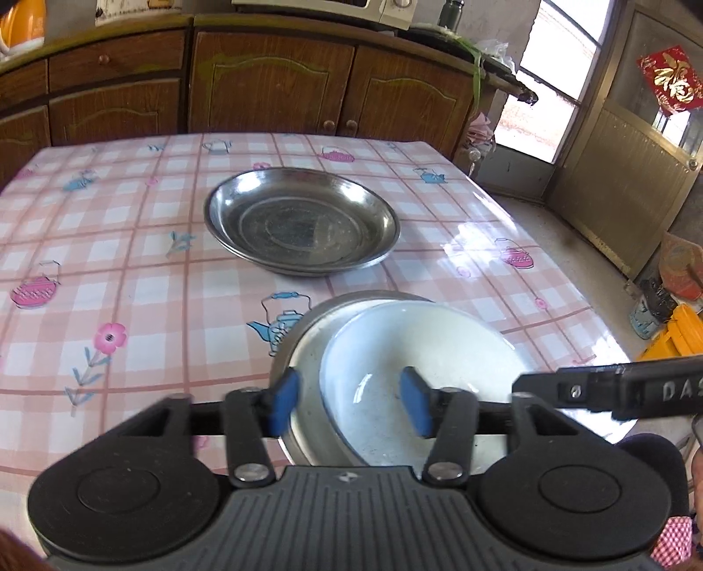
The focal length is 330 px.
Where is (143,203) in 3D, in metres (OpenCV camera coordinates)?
(-0.257, -0.120, 0.337)

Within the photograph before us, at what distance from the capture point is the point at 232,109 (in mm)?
636

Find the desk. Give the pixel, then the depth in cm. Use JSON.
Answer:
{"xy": [132, 263], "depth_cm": 27.2}

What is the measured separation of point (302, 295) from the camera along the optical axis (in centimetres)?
29.1

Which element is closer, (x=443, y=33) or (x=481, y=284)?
(x=481, y=284)

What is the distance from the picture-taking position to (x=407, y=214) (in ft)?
1.471

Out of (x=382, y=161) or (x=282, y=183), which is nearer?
(x=282, y=183)

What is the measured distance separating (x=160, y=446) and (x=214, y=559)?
35 millimetres

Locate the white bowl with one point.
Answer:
[425, 370]

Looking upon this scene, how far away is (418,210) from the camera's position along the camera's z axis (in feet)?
1.517

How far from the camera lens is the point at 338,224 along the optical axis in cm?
38.1

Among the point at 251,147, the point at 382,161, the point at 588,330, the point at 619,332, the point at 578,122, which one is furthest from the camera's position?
the point at 578,122

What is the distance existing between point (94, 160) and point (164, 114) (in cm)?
28.3

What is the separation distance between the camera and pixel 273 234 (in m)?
0.340

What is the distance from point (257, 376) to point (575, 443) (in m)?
0.208

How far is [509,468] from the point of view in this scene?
0.190ft

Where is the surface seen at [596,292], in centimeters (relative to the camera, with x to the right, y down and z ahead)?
(131.7, -3.7, 138.8)

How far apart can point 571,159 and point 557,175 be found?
0.576 feet

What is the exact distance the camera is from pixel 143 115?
0.567 meters
